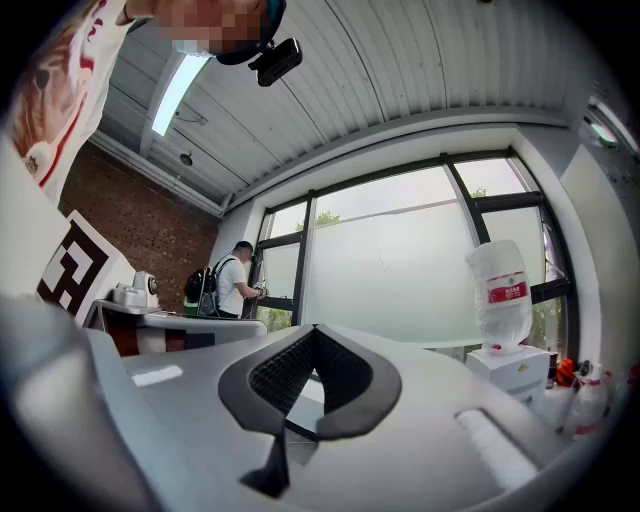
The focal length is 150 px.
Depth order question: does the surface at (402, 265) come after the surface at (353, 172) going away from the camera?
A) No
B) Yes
A)
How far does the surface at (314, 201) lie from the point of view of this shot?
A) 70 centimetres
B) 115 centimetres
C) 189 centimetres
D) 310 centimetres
C)
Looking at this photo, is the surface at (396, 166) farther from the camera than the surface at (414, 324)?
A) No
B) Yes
B)
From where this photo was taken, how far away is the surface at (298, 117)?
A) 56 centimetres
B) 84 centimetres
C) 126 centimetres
C)
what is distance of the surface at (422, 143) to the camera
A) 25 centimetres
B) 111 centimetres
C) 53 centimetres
B)
